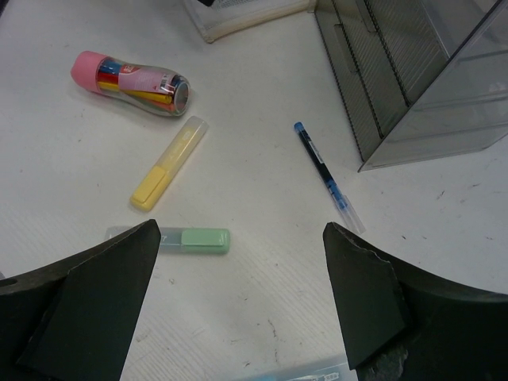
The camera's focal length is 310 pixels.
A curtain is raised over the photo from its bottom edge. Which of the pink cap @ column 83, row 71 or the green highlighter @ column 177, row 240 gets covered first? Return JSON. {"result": "the green highlighter"}
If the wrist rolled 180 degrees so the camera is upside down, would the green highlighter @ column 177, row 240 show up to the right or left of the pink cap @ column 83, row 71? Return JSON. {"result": "left"}
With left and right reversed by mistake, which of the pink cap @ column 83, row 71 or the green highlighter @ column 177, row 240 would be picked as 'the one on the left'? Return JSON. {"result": "the green highlighter"}
